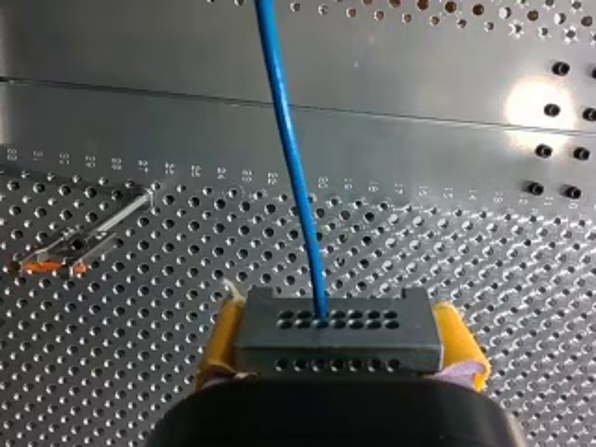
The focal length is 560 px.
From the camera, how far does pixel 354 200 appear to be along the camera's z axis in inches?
17.51

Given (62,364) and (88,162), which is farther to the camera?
(62,364)

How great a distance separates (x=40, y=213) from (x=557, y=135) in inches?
16.16

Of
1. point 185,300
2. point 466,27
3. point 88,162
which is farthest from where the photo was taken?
point 185,300

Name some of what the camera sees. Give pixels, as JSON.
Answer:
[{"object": "blue cable", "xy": [287, 140]}, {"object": "connector", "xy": [338, 338]}]

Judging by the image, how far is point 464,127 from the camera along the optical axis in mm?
425

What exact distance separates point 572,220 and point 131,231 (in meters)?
0.357

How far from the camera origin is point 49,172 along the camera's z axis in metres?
0.450

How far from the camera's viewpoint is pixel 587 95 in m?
0.414

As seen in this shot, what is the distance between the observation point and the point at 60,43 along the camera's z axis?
1.388ft

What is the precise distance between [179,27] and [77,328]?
26.2 cm

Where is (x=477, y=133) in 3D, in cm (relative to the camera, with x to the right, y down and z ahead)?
(13.8, -6.9, 42.5)

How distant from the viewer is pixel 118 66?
0.425 meters

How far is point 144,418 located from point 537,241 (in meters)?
0.375

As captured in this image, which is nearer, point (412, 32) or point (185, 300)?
point (412, 32)

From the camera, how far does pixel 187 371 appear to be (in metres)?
0.493

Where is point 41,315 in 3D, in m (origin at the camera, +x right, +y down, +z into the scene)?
(-0.214, 0.078, 0.484)

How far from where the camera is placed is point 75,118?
43.7 centimetres
